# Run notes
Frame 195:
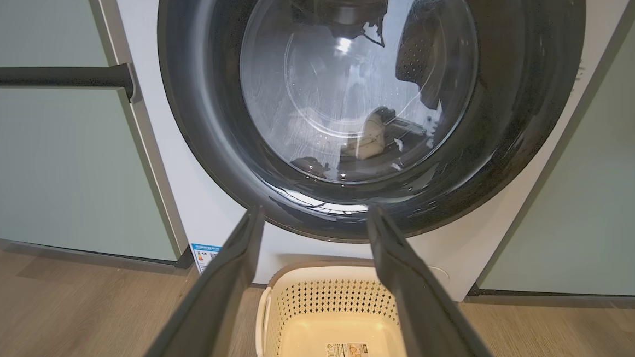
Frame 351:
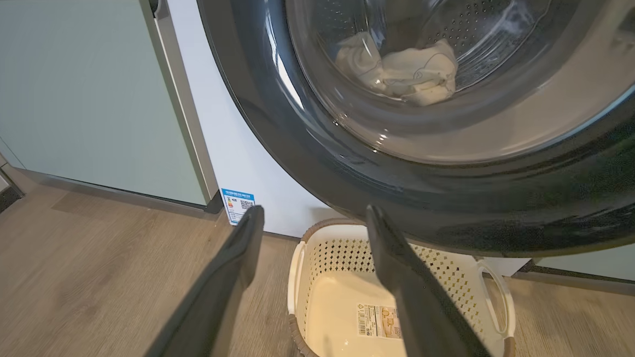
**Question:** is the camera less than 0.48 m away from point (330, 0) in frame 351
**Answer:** yes

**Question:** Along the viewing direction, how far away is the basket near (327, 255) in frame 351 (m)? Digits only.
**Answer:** 0.51

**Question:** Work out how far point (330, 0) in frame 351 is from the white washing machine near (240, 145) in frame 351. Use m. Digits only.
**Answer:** 0.24

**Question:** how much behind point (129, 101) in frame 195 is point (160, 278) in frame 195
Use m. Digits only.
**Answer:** 0.29

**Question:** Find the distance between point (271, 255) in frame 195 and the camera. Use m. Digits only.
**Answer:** 0.55

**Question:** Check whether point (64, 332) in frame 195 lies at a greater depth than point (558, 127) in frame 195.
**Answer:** yes

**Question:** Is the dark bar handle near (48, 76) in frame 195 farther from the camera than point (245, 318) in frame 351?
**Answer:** no

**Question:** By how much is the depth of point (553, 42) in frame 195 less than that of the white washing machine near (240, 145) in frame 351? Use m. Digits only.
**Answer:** 0.17

